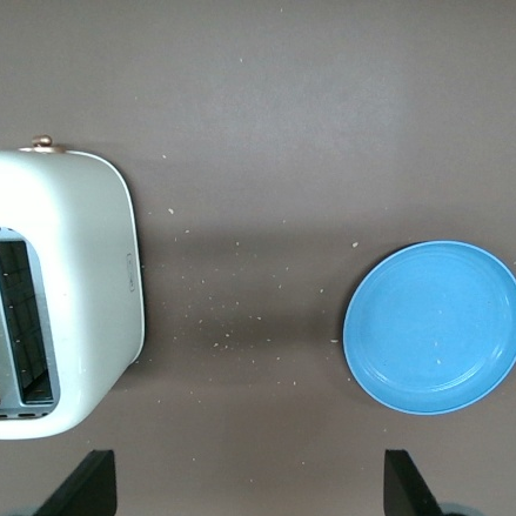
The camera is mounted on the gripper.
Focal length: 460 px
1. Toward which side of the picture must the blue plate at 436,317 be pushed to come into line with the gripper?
Left.
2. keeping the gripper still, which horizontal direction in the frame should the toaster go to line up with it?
Right.
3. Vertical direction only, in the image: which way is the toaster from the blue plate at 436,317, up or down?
Up.
